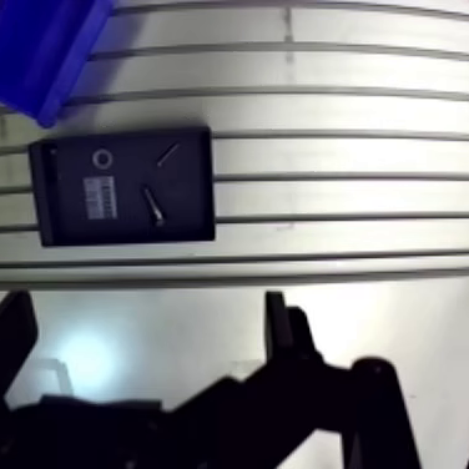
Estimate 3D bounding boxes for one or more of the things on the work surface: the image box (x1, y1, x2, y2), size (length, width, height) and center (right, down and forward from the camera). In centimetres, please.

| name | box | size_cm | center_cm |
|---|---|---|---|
| black tray | [29, 127, 215, 246] | [20.5, 13.0, 2.7] | [-12.8, -5.0, 53.5] |

